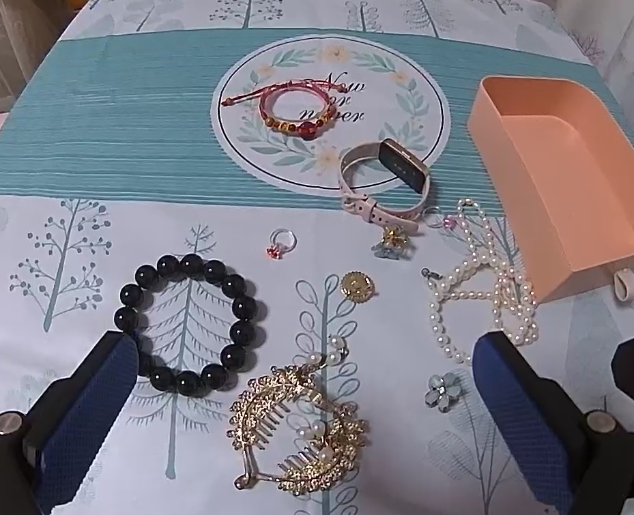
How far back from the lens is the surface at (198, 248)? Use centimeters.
27.3 cm.
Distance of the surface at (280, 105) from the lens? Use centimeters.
The camera is 33.8 cm from the surface at (280, 105).
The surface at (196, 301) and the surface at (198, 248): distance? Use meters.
It comes to 0.037 m.
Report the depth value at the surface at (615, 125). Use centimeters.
I'd estimate 28.5 cm.
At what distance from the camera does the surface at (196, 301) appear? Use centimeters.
Roughly 25.6 cm from the viewpoint.
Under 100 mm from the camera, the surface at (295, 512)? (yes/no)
No.
